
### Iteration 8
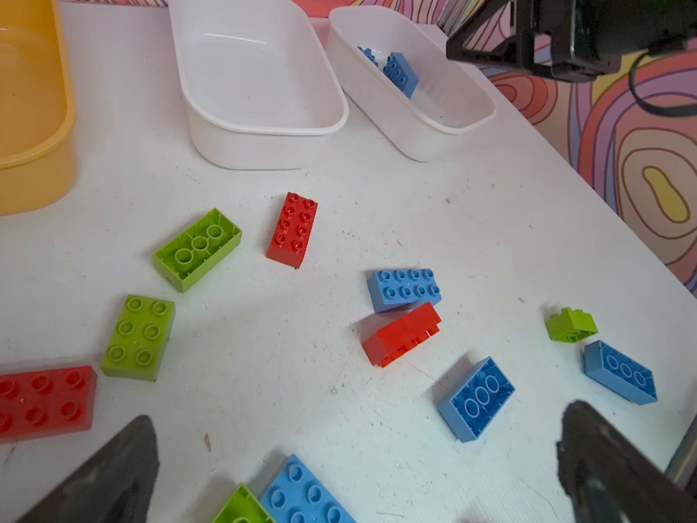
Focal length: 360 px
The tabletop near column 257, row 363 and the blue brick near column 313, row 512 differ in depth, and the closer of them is the blue brick.
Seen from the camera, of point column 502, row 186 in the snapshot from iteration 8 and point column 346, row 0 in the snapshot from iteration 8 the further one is point column 346, row 0 in the snapshot from iteration 8.
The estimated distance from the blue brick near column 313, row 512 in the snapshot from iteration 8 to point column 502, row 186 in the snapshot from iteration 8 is 44.6 cm.

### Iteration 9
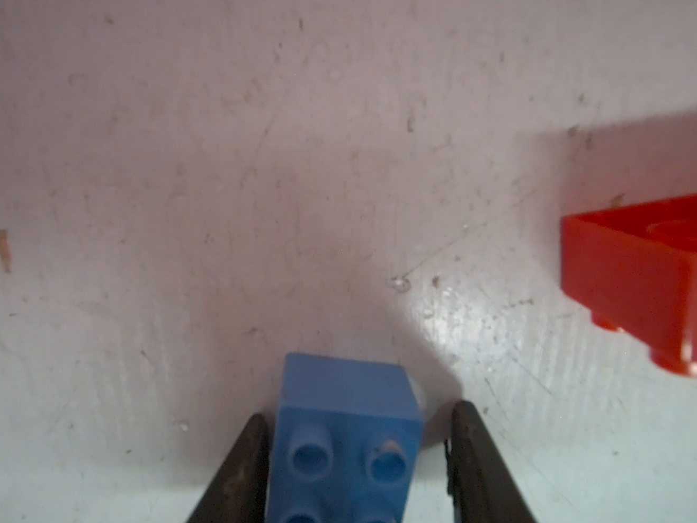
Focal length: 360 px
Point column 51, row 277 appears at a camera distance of 8.1 cm.
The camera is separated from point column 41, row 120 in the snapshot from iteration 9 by 7.1 cm.
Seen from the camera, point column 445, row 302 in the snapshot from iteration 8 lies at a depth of 37.0 cm.
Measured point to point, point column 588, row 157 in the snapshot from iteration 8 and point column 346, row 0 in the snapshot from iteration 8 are 51.3 cm apart.
